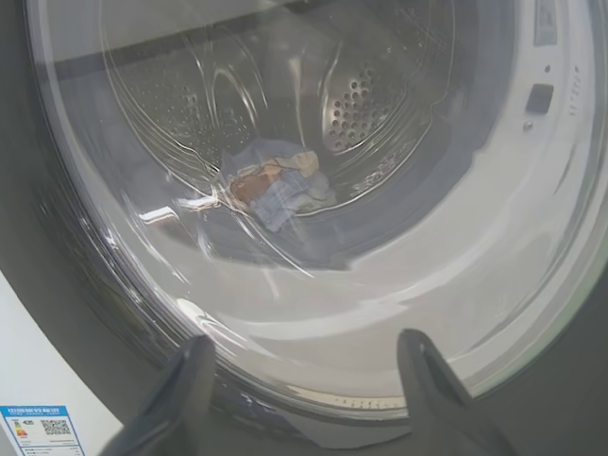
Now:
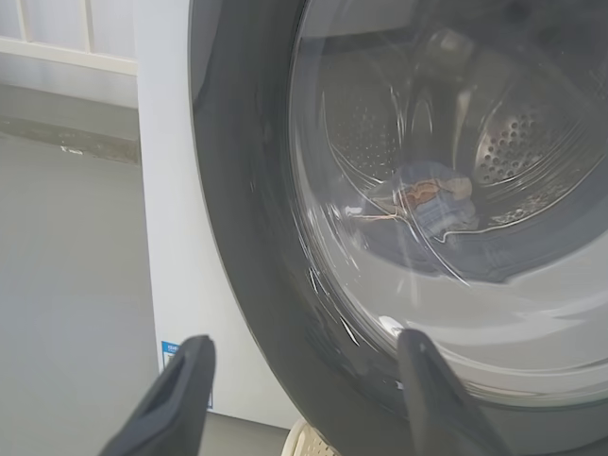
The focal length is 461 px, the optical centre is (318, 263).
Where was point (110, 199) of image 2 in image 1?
out of view
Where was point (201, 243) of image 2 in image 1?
[0, 285]
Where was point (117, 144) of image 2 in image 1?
out of view
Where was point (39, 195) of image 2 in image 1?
out of view
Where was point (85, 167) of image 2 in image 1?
out of view
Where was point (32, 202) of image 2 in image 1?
out of view
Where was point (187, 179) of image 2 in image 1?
out of view
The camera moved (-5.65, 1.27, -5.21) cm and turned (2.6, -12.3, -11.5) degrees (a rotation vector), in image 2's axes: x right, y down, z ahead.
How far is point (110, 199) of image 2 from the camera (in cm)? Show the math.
In image 1: out of view, so can't triangulate
Depth by eye ≈ 104.1 cm
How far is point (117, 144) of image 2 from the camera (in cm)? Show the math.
In image 1: out of view, so can't triangulate
Depth by eye ≈ 114.6 cm
